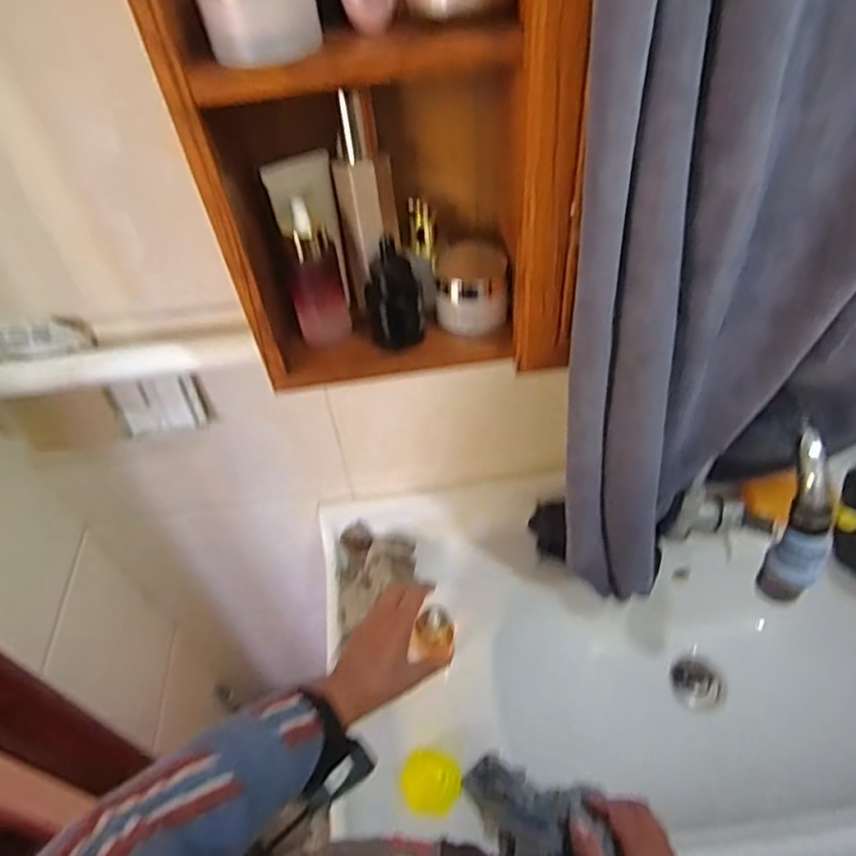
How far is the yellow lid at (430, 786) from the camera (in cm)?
65.8
